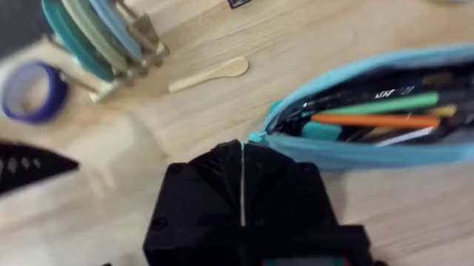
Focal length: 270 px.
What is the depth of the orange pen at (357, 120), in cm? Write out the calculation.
Actual size: about 11.5 cm
Opposite edges: (311, 119), (440, 122)
Apparent size = sqrt((440 - 311)^2 + (122 - 119)^2) = 129 px
Depth = focal length * actual size / apparent size = 270 * 11.5 / 129 = 24.1 cm
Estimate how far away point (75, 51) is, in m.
0.29
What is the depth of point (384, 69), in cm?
24.7
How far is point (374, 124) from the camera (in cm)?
25.6
